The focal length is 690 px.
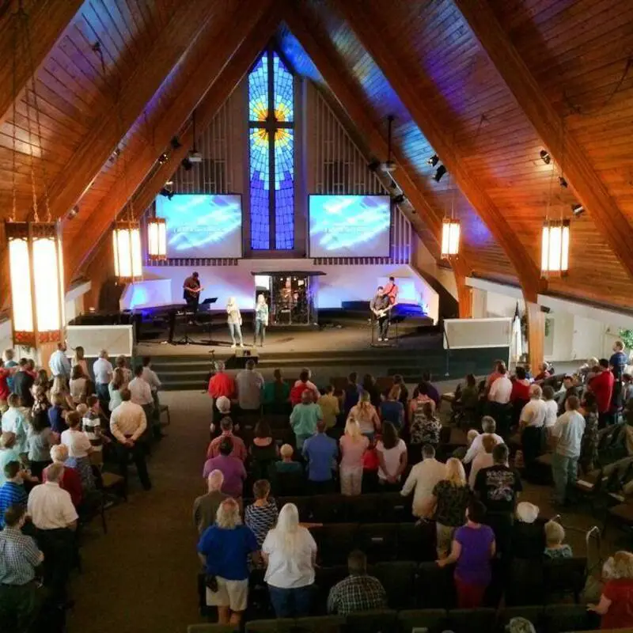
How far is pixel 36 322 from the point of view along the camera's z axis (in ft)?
17.3

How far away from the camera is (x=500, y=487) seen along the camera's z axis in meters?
5.94

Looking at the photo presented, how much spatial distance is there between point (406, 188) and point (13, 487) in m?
11.2

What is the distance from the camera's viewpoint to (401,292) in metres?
19.8

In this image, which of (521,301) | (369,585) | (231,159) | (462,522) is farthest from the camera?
(231,159)

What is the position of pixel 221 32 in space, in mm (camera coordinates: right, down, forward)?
(-1612, -4837, 11750)

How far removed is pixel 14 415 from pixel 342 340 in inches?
370

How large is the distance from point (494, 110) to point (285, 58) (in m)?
10.3

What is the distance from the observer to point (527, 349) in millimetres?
13859

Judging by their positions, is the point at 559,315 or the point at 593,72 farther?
the point at 559,315

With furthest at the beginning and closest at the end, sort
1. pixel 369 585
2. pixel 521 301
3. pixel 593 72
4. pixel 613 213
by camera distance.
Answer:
1. pixel 521 301
2. pixel 613 213
3. pixel 593 72
4. pixel 369 585

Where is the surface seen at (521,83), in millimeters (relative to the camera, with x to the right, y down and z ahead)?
(2460, -2803, 8289)

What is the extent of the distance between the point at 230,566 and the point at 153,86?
7.06 meters

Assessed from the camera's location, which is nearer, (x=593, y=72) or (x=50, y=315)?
(x=50, y=315)

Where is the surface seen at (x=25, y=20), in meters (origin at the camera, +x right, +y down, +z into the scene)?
(-2.52, -2.57, 5.98)

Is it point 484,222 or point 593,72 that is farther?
point 484,222

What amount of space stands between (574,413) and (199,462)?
500cm

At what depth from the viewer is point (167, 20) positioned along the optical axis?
30.3ft

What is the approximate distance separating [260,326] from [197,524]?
31.8 ft

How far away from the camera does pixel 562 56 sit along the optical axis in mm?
7574

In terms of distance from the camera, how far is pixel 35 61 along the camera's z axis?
20.7 ft

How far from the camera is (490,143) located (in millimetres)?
10805

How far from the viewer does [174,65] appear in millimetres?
9758
